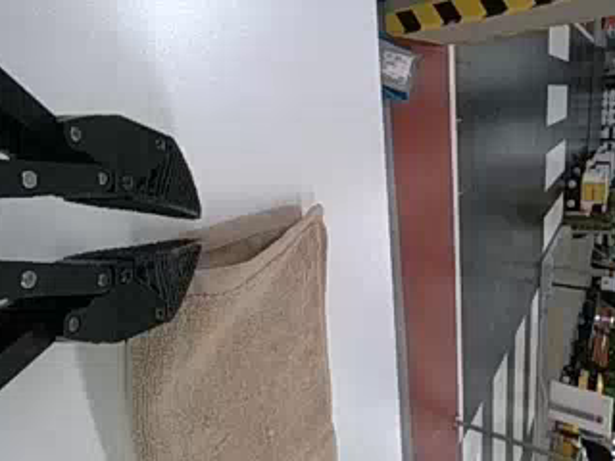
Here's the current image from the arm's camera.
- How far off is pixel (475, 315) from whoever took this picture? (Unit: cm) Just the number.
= 351.0
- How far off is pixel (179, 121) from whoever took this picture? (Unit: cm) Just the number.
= 25.4
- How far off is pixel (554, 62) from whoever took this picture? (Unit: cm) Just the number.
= 578.5
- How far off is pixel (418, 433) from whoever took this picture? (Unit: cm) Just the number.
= 266.1
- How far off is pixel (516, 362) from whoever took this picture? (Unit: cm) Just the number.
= 496.4
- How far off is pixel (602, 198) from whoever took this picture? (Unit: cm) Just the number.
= 709.0
